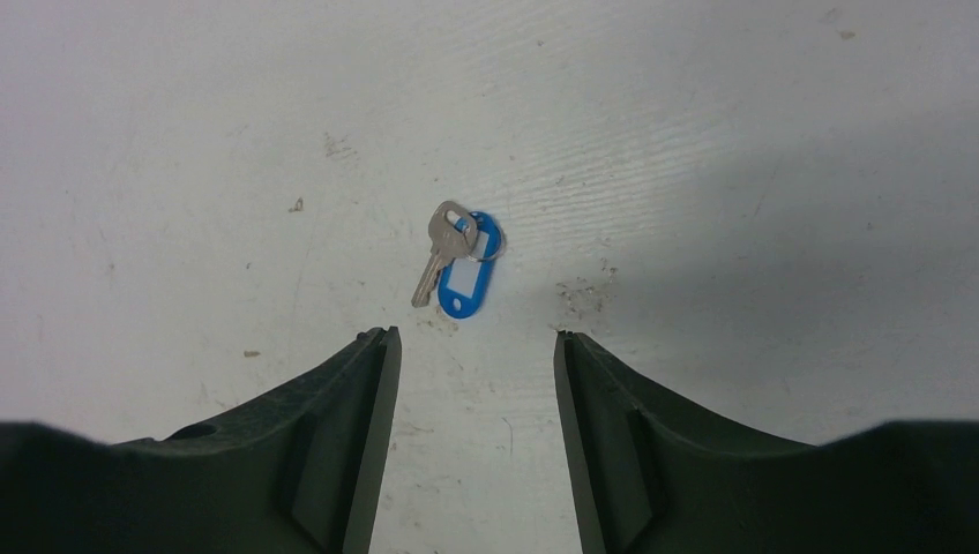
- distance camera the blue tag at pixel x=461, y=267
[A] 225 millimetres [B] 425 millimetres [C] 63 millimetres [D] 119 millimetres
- [A]
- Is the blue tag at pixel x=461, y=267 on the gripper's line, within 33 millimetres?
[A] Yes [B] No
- [B]
